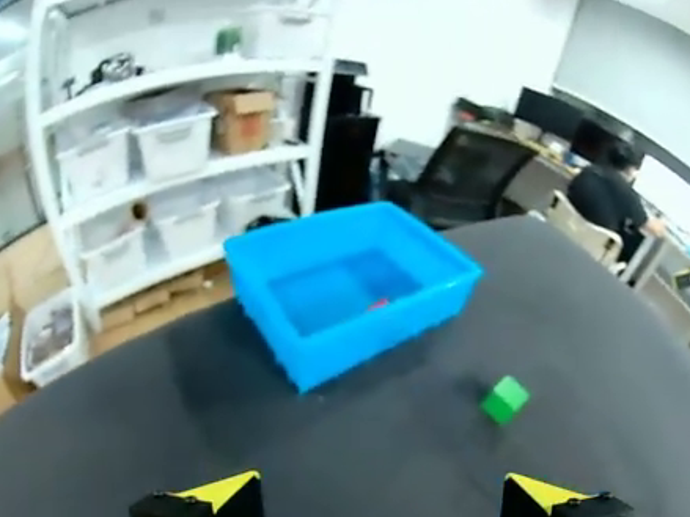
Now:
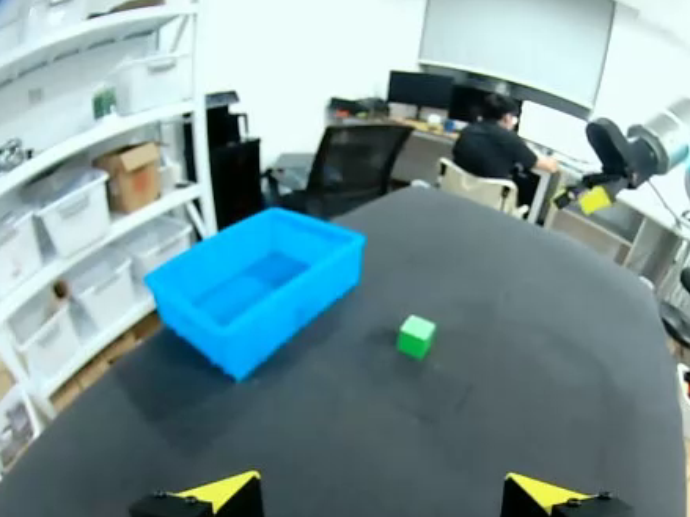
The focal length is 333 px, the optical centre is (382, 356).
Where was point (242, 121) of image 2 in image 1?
[366, 96]
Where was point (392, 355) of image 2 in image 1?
[474, 414]
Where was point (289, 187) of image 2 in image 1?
[399, 175]
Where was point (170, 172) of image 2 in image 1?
[282, 126]
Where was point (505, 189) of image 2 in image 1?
[610, 241]
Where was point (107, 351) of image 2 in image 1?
[173, 282]
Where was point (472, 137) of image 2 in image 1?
[591, 178]
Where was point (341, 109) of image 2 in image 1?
[467, 111]
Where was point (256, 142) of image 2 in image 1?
[376, 120]
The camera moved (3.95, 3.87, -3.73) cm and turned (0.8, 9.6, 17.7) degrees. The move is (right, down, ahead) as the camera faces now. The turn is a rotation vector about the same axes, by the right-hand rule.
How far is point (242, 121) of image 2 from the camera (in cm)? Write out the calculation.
Match in image 1: (366, 96)
Lens distortion: too large to triangulate
Depth ≈ 134.9 cm
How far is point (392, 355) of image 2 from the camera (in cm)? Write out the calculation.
Match in image 1: (474, 414)
Lens distortion: small
With the camera's turn undone = (474, 414) rotated by (-0.8, -9.6, -17.7) degrees = (430, 395)
Shift in y = 395 - 355 = 40 px
Pixels from centre = 395 - 356 = 39 px
Depth = (focal length × move down - pixels from centre × move ahead) / shift = (333 × 3.87 - 39 × (-3.73)) / 40 = (1288.71 - (-145.47)) / 40 = 1434.18 / 40 = 35.9 cm
